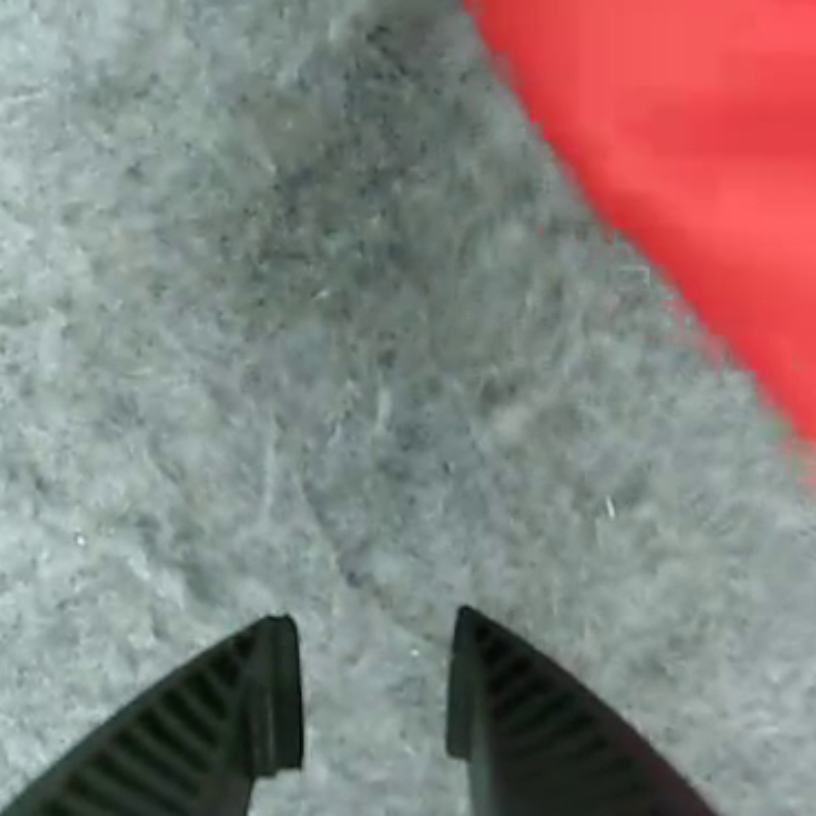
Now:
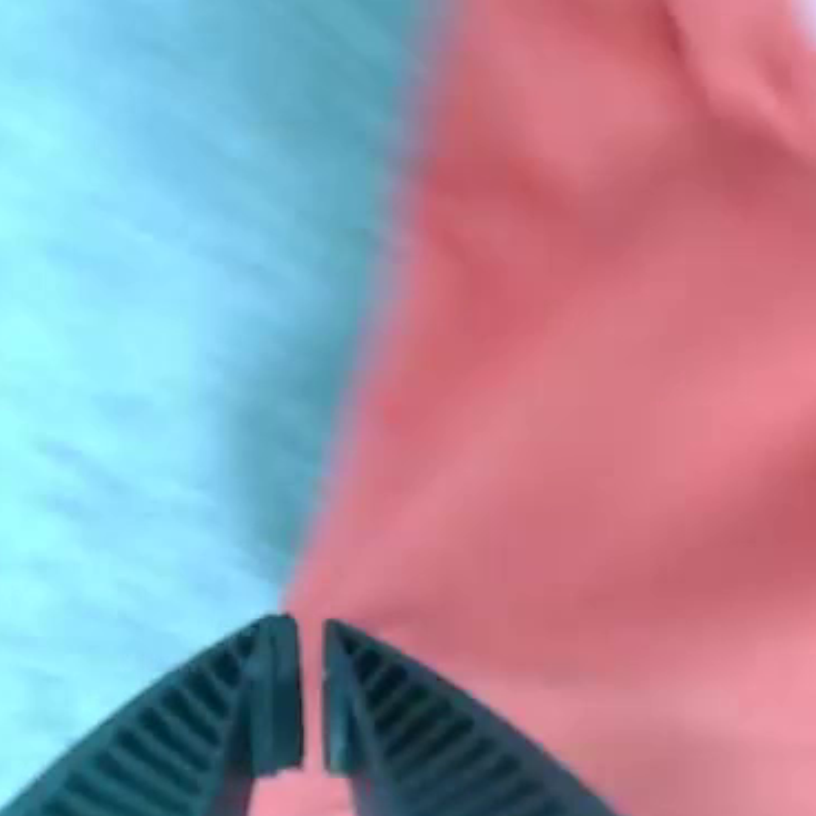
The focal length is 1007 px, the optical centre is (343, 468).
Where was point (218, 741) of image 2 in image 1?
on the gripper
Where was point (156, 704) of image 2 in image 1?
on the gripper
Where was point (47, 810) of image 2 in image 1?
on the gripper
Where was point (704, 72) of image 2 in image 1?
out of view
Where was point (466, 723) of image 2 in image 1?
on the gripper
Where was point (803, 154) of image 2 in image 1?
out of view
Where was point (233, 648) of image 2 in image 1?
on the gripper
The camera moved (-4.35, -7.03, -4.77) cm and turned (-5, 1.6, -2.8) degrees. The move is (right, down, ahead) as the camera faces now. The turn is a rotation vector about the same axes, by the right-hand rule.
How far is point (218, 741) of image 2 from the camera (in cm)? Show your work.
Same point in image 1: it moves with the camera, so can't triangulate
Depth by eye ~ 10.6 cm
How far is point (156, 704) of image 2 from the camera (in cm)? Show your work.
Same point in image 1: it moves with the camera, so can't triangulate
Depth by eye ~ 11.1 cm
